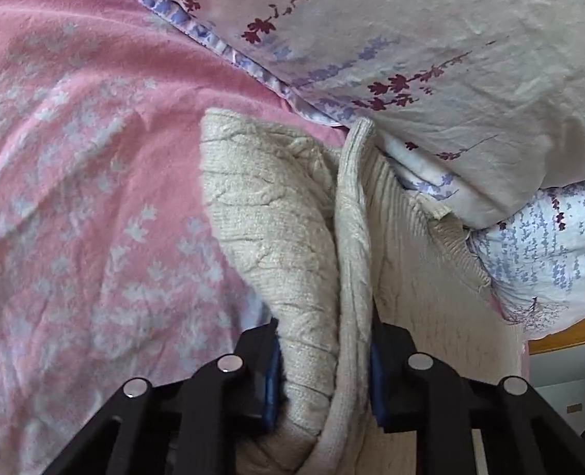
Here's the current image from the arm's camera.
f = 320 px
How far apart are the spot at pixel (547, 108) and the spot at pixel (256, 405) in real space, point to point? I'd say 17.4 cm.
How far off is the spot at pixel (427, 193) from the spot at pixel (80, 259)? It comes to 20.1 cm.
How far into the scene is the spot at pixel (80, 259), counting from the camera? Roughly 8.3 cm.
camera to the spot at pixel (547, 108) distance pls About 10.8 cm.
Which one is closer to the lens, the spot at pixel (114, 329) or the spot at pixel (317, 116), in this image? The spot at pixel (114, 329) is in front.
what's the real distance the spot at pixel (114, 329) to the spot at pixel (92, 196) roughly 4.3 cm
